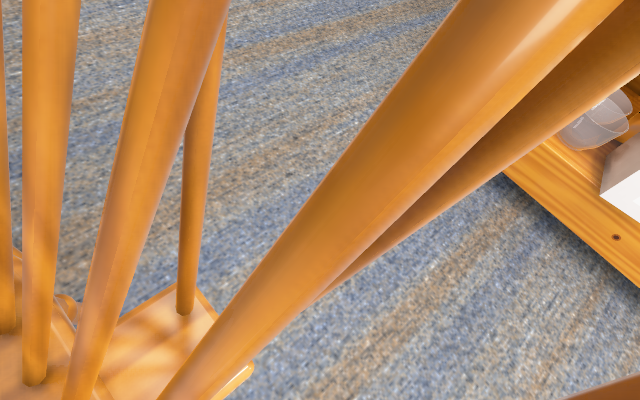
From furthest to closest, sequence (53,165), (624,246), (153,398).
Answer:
(624,246)
(153,398)
(53,165)

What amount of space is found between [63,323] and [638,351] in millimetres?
1260

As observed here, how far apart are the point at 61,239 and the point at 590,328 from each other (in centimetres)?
121.3

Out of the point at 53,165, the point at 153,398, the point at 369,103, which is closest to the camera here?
the point at 53,165

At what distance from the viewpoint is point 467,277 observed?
3.267 feet

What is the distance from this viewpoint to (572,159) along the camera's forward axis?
3.289 ft

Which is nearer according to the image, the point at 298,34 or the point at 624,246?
the point at 624,246

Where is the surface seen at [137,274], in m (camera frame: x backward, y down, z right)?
(-0.776, 0.141, -0.346)

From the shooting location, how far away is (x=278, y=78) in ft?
3.856

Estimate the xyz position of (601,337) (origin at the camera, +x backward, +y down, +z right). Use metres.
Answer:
(-1.017, 0.342, 0.699)

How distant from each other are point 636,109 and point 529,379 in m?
0.897

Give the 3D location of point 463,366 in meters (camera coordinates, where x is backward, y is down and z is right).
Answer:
(-0.869, 0.353, 0.304)

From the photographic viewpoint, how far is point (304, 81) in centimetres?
120.1

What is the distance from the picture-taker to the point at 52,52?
11.5 centimetres

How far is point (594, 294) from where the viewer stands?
1.087 meters

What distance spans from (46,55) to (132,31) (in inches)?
45.56

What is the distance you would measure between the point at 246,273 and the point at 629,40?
81.5 centimetres

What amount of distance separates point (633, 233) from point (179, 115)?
1.177 meters

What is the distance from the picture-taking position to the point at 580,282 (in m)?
1.095

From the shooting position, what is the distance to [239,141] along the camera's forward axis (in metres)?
1.014

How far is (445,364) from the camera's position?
0.860 meters

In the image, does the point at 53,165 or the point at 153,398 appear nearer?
the point at 53,165

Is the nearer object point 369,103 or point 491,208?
point 491,208
